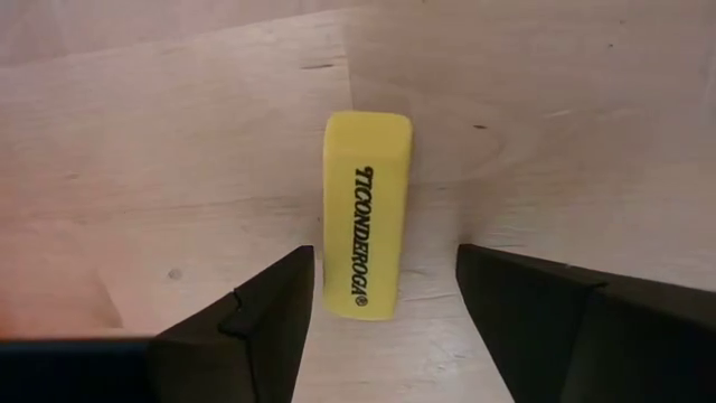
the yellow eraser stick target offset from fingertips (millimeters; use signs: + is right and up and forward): -7, +16, -12
